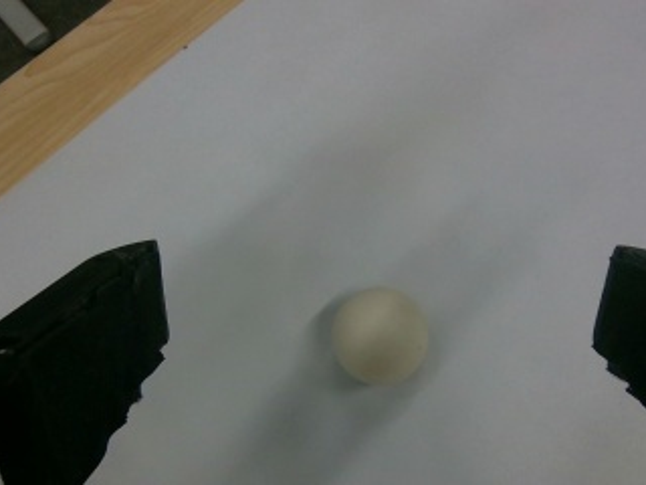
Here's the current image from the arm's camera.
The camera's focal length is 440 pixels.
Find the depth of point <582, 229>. Somewhere near 20.8 cm.
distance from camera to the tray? I can't find the tray in this picture.
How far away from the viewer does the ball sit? I'd say 16.8 cm.
